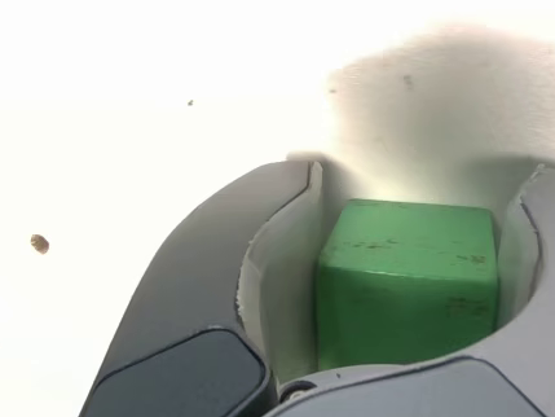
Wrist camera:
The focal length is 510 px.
Could you check which is nearer to the camera, the surface at (x=60, y=249) or the surface at (x=128, y=139)? Use a full sentence.
=> Of the surface at (x=60, y=249) and the surface at (x=128, y=139), the lower depth value goes to the surface at (x=128, y=139).
Could you check which is nearer to the camera, the surface at (x=228, y=396) or the surface at (x=500, y=86)? Use a full sentence.
=> Of the surface at (x=228, y=396) and the surface at (x=500, y=86), the lower depth value goes to the surface at (x=228, y=396).
Could you check which is nearer to the camera, the surface at (x=511, y=346) or the surface at (x=124, y=48)? Use a full sentence.
=> Of the surface at (x=511, y=346) and the surface at (x=124, y=48), the lower depth value goes to the surface at (x=511, y=346).
Looking at this photo, what's the depth of the surface at (x=29, y=264)? Use a full sentence.
=> From the lens, the surface at (x=29, y=264) is about 20.4 centimeters away.
What is the true 3D distance from the surface at (x=500, y=86) to the surface at (x=128, y=139)? Use a full sentence.
=> The 3D distance between the surface at (x=500, y=86) and the surface at (x=128, y=139) comes to 11.3 centimeters.
